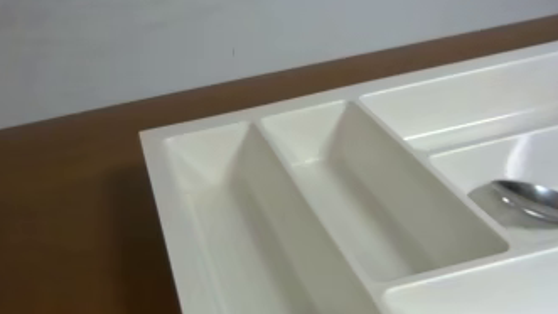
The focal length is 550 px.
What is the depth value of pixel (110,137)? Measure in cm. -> 53.2 cm
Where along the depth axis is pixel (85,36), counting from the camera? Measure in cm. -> 55.6 cm
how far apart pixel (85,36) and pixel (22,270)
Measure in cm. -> 28.3 cm
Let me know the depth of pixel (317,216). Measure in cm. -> 33.2 cm
